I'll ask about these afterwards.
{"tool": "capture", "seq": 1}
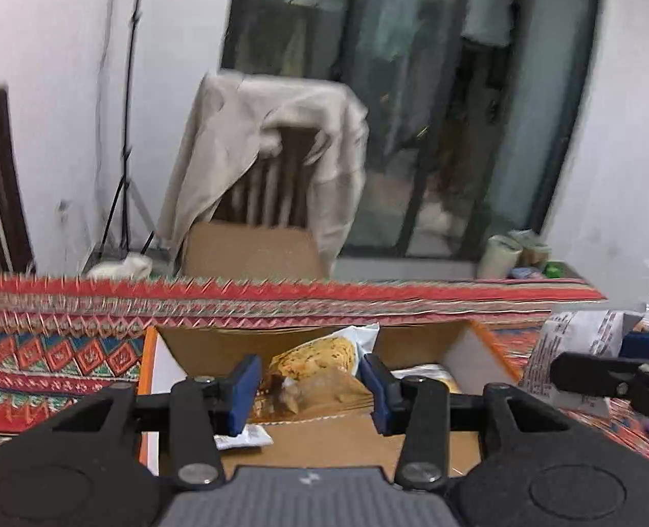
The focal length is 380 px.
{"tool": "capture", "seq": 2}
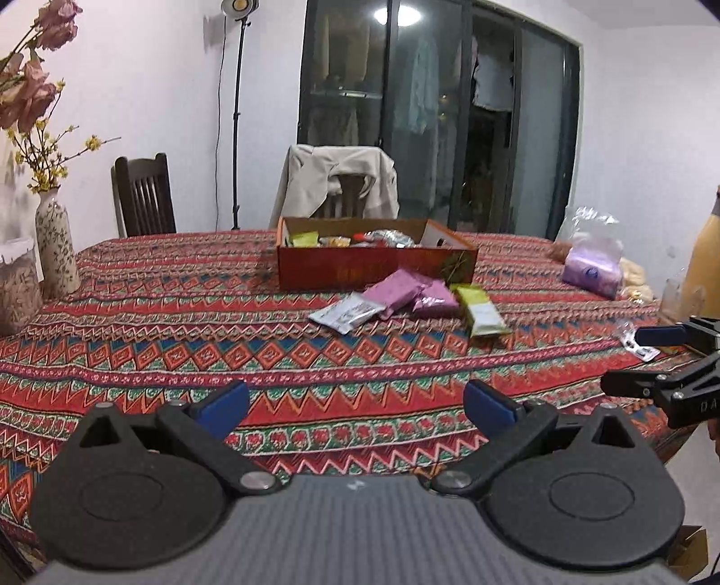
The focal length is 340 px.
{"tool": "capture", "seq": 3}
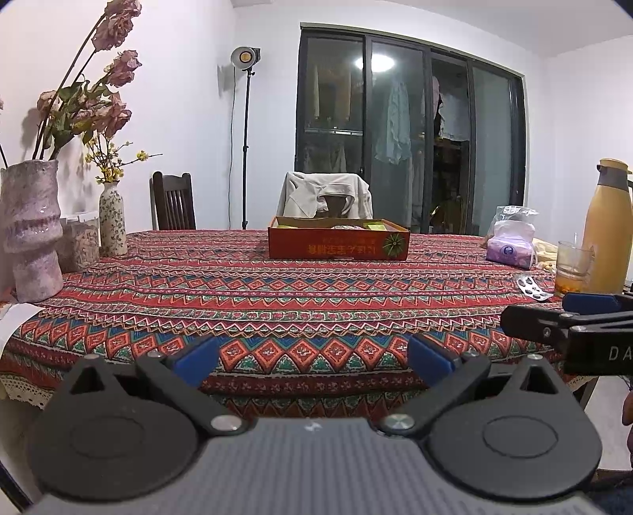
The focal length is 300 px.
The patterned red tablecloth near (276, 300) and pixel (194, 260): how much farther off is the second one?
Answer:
Approximately 0.19 metres.
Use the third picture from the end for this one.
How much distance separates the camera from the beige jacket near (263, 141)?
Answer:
Approximately 1.04 metres.
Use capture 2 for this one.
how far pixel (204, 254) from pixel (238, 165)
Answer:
Approximately 1.39 metres.
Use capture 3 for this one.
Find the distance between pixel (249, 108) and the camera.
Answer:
Approximately 2.00 metres.
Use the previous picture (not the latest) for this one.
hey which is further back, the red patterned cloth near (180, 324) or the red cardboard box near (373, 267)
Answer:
The red cardboard box.
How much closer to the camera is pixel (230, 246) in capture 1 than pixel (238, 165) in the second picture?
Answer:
0.77 metres.
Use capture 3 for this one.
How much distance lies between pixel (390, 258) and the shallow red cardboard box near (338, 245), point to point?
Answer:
Approximately 0.13 metres.
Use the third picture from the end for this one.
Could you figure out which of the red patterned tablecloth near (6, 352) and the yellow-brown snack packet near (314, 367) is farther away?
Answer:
The red patterned tablecloth.
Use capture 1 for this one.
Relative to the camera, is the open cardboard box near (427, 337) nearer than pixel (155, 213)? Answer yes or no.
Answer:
Yes.
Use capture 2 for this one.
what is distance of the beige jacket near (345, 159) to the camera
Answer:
Approximately 1.41 metres.
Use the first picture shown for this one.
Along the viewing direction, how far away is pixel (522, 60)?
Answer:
Approximately 1.84 metres.
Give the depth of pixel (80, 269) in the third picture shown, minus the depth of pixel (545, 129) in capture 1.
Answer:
-1.62 metres.
